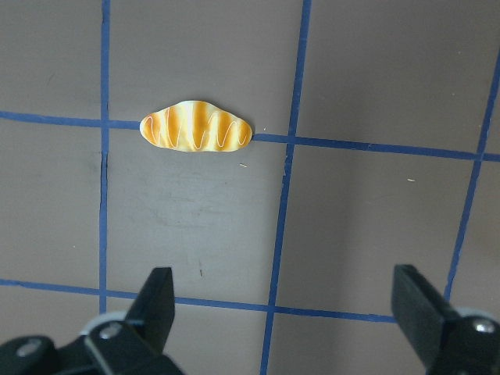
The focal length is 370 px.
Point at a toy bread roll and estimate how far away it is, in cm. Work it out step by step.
Position in the image: (191, 125)
Edge pixels: (140, 126), (249, 126)
Span in pixels = 249 - 140 = 109 px
Physical span ≈ 13.2 cm
Distance from the camera = focal length · physical span / span in pixels = 370 · 13.2 / 109 = 44.8 cm
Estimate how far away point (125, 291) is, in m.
0.518
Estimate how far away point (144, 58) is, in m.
0.449
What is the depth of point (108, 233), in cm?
50.0
